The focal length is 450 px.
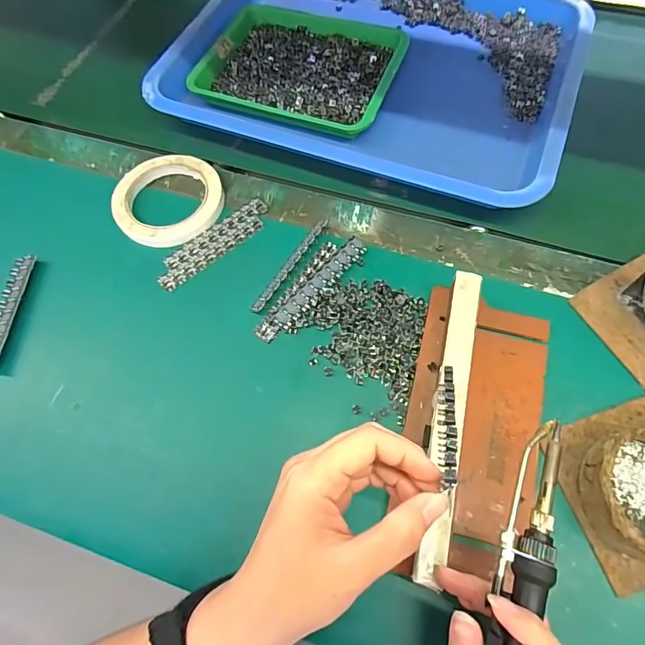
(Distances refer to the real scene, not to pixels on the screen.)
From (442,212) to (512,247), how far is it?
0.08 meters

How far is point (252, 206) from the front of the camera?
44.2 centimetres

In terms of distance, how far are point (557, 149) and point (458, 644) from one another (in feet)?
1.33

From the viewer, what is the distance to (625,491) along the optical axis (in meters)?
0.31

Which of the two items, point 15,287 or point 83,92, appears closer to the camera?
point 15,287

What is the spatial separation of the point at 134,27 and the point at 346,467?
26.54 inches

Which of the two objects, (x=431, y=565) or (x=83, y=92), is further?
(x=83, y=92)

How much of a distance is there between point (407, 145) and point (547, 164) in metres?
0.14

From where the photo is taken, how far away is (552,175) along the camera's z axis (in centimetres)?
39.7

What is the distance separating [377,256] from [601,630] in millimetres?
317

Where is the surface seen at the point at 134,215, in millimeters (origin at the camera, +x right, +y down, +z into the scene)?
(-188, -109, 462)

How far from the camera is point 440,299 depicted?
1.240 feet

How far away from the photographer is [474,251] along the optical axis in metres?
0.41

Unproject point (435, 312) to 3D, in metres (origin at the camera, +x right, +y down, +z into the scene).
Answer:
(0.097, -0.009, 0.374)

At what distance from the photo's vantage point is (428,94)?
0.49 m

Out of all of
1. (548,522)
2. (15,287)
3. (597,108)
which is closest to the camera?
(548,522)

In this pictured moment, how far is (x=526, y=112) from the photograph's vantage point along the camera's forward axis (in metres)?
0.47

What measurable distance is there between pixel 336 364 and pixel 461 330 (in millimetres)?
104

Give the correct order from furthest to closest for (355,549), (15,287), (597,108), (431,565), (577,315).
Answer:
1. (597,108)
2. (15,287)
3. (577,315)
4. (431,565)
5. (355,549)

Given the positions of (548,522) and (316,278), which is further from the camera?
(316,278)

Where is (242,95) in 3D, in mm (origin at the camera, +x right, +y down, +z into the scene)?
(-89, -260, 510)

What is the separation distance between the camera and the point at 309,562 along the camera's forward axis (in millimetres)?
203

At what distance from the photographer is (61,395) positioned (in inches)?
15.05
